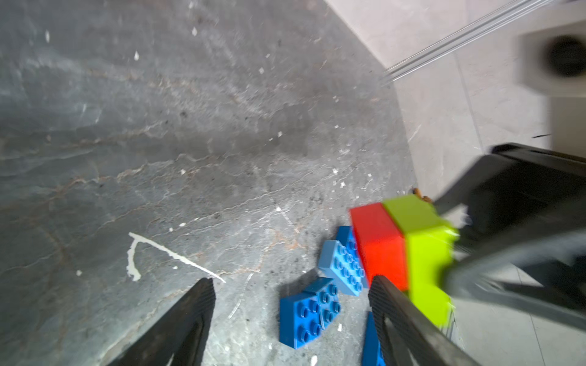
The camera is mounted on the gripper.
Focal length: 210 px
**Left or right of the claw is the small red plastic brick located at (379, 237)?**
right

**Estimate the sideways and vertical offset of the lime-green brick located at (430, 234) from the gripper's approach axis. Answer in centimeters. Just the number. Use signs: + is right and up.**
[6.3, 2.4]

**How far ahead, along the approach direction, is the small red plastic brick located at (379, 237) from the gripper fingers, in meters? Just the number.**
0.012

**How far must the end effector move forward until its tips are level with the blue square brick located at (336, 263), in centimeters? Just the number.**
9.6

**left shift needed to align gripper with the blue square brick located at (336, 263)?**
No

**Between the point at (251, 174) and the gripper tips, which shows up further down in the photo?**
The gripper tips

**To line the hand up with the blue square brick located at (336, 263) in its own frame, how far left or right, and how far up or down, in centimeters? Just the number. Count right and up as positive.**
[4.9, -9.3]

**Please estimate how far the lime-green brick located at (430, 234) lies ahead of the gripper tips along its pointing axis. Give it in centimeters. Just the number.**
0.9

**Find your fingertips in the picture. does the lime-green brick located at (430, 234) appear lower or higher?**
Higher

